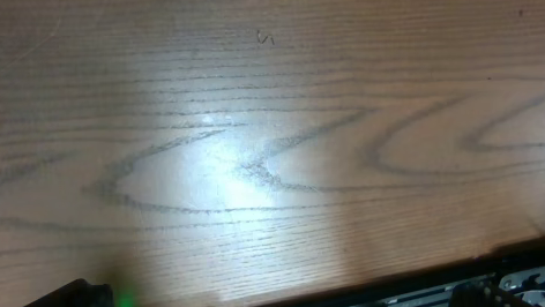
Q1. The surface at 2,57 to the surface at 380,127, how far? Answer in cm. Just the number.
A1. 25.6

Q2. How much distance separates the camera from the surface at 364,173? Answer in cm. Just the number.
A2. 31.7

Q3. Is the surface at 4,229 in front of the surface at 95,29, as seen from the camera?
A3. no

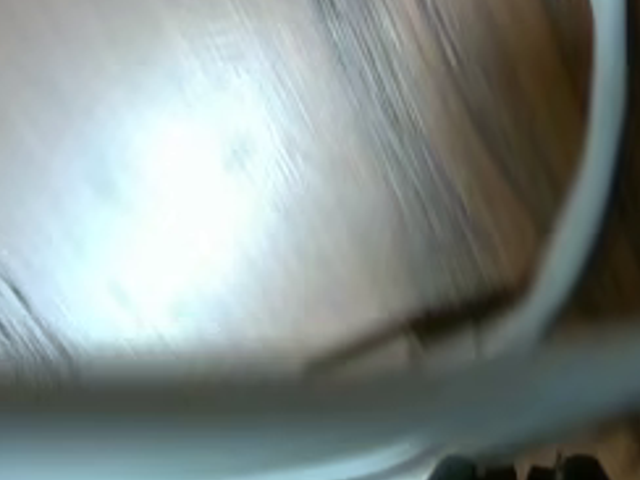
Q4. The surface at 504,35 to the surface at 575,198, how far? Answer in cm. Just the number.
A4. 2.0

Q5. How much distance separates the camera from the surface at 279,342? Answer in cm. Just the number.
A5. 10.7

